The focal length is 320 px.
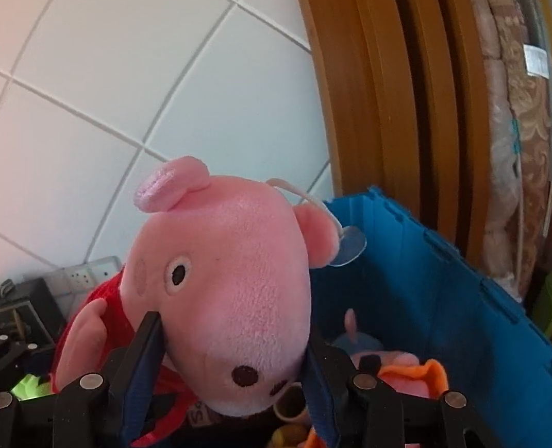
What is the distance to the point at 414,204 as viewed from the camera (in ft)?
2.356

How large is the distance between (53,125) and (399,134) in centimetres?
78.7

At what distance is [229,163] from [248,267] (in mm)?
652

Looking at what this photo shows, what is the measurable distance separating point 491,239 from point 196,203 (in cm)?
98.9

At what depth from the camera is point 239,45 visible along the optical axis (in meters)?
0.631

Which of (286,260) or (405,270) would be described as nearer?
(286,260)

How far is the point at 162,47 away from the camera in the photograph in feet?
1.944

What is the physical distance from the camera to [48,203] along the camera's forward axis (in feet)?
2.108

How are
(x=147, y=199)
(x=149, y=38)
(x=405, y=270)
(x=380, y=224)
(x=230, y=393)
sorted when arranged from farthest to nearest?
(x=149, y=38) > (x=380, y=224) > (x=405, y=270) > (x=147, y=199) > (x=230, y=393)

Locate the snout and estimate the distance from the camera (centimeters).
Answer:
[251,369], 9.1 centimeters

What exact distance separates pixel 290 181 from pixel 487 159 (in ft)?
1.820

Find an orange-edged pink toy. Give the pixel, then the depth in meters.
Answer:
(416,380), 0.199 meters

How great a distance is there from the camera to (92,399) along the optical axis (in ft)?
0.193

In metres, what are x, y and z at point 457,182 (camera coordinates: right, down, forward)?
(0.470, -0.109, 0.718)

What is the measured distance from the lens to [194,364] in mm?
96

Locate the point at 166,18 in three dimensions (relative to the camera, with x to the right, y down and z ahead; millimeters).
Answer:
(-224, -462, 569)

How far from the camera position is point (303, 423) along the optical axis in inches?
10.86

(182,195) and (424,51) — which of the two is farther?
(424,51)

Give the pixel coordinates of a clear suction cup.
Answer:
(351,246)

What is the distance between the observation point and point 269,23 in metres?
0.627
